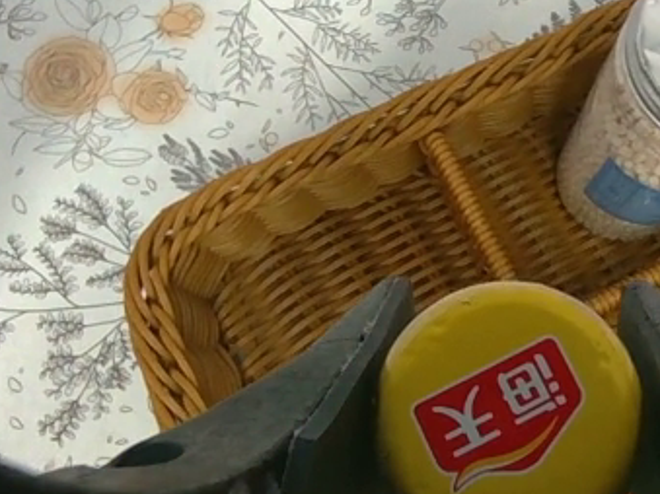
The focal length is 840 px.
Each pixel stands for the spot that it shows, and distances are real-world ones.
From point (333,4) to point (28,370) it is 20.6 cm.
As far as I can tell, point (374,388) is 10.5 cm from the camera.
Between point (333,4) and point (402,413), the nearer to the camera turns out to be point (402,413).
The depth of point (28,370) is 38.1 cm.
In camera coordinates, point (145,345) has a depth of 31.2 cm.
As far as I can tell, point (203,282) is 35.3 cm from the camera.
A straight line from point (203,282) to point (499,380) would be 26.2 cm long.
From the lens, point (499,380) is about 9.9 cm away.
